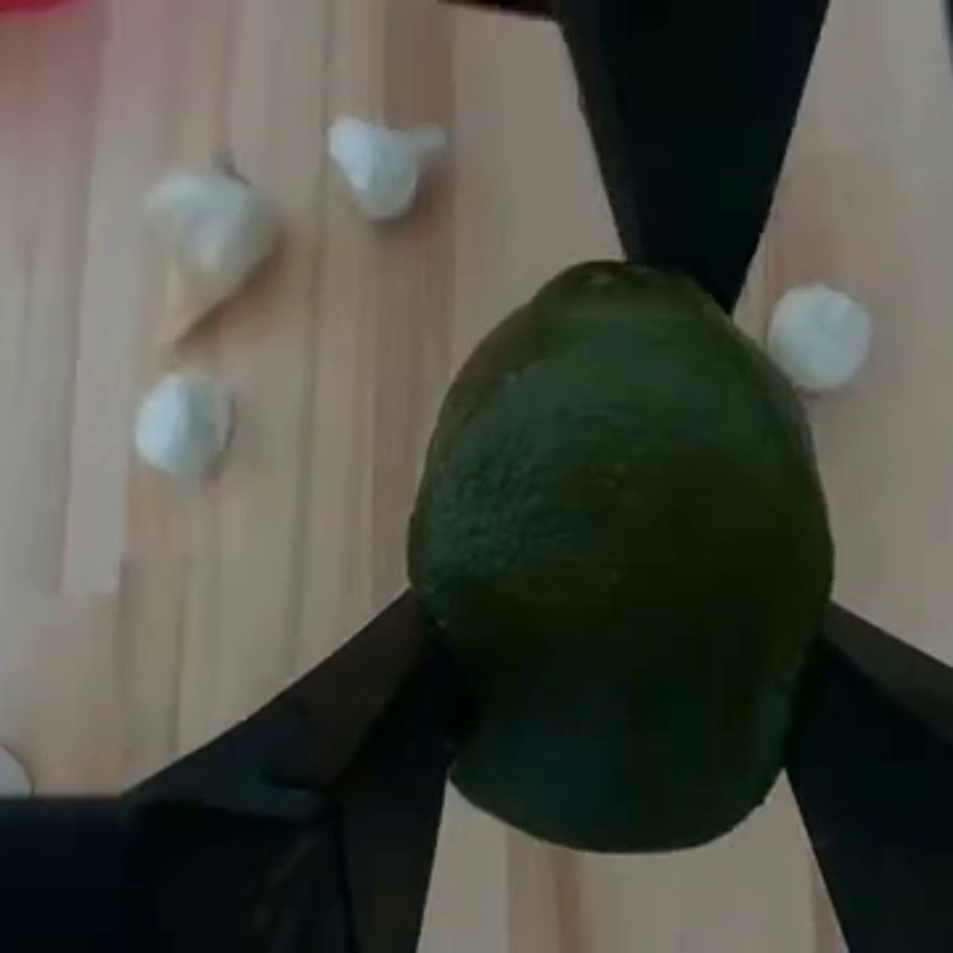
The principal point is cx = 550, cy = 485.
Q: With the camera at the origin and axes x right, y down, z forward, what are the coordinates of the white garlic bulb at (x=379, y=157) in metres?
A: -0.056, -0.110, 0.286
